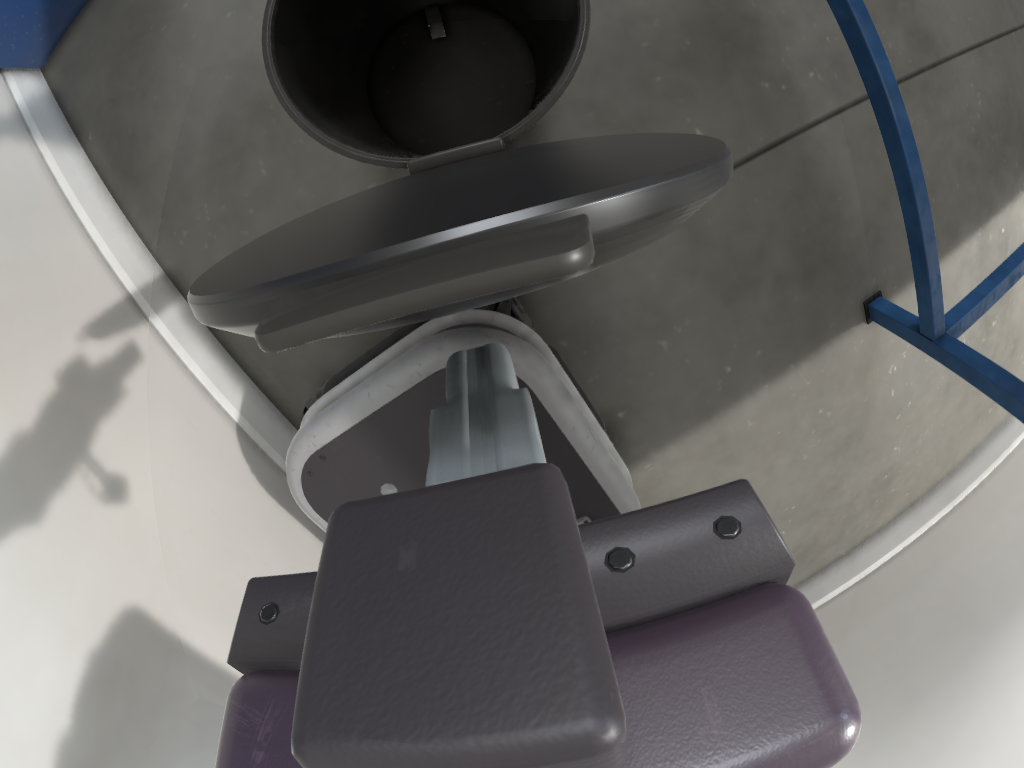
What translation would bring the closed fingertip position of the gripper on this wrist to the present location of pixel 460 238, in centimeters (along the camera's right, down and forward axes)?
(-0.2, -3.0, -6.4)

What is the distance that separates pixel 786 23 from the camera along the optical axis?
0.505 m

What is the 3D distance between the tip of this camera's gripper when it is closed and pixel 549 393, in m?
0.365

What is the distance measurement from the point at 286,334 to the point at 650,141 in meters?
0.178

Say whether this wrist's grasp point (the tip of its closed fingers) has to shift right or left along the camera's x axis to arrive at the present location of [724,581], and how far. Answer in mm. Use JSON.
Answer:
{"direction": "right", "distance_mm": 39}

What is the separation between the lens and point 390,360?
0.571m

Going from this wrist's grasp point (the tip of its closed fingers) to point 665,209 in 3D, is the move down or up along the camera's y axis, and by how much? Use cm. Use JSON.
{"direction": "up", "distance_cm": 4.3}

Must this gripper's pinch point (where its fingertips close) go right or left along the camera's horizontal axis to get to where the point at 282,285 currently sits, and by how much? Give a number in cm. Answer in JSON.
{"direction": "left", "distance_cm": 4.6}

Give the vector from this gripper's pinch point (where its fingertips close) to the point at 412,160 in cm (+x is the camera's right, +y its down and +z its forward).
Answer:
(-6.1, -15.6, 13.7)

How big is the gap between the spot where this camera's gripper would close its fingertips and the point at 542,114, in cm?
23.9

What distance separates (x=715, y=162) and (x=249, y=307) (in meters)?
0.139

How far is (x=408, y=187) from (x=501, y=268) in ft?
0.536

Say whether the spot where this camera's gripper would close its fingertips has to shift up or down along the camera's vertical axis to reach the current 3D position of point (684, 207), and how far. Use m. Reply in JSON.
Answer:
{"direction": "up", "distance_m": 0.047}

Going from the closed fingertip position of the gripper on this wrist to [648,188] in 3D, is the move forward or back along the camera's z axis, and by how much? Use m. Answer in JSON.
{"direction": "back", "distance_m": 0.055}

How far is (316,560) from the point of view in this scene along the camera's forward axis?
0.689 meters

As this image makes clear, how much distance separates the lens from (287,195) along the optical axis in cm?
61.4

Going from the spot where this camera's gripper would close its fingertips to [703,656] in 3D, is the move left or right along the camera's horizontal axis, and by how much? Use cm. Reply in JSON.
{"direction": "right", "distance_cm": 3.4}

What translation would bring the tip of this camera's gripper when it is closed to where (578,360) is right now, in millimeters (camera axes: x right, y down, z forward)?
(121, -38, 614)

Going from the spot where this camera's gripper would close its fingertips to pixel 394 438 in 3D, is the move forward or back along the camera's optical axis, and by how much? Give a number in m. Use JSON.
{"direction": "forward", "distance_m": 0.375}

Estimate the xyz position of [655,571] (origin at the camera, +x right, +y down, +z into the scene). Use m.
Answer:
(0.021, 0.027, 0.062)
